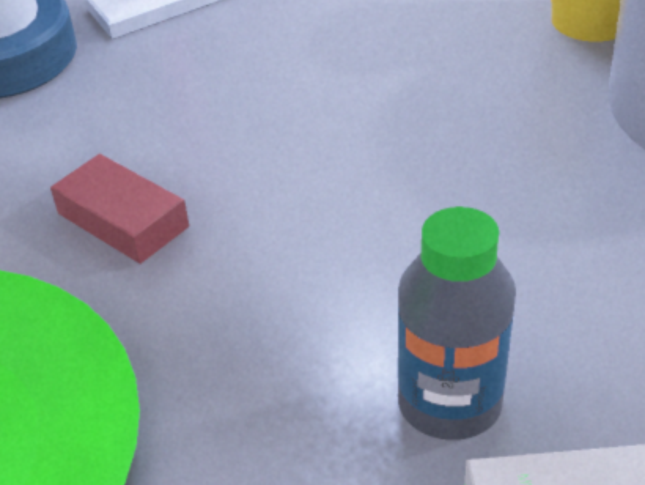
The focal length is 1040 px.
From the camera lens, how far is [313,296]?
0.55m

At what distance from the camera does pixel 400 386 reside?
1.557ft

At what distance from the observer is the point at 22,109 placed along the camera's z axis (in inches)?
27.14

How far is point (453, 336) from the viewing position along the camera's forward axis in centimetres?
42.7

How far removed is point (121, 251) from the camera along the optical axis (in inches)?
22.64

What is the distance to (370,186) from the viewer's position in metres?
0.61

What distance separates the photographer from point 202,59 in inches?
28.35

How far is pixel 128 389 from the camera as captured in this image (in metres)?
0.48
